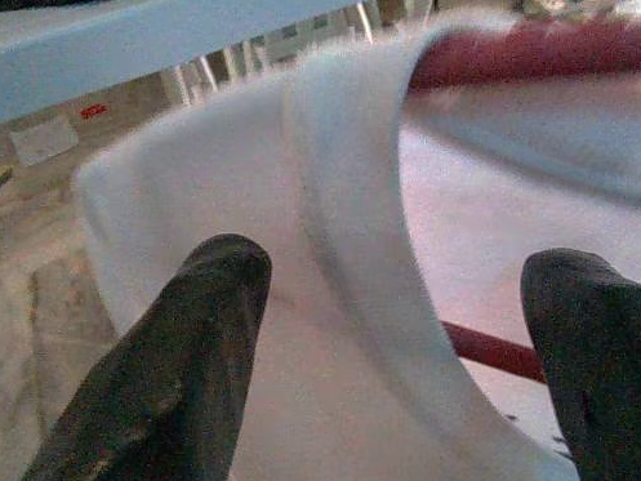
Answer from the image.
Weighing the spot at pixel (x=419, y=395) against the spot at pixel (x=190, y=292) for camera distance, the nearer is the spot at pixel (x=190, y=292).
From the lens, the spot at pixel (x=85, y=48) is about thirty-five centimetres away.
Weighing the spot at pixel (x=232, y=244) against the spot at pixel (x=1, y=324) for camera distance, the nearer is the spot at pixel (x=232, y=244).
From the viewpoint of this photo, the spot at pixel (x=577, y=261) is nine centimetres away.
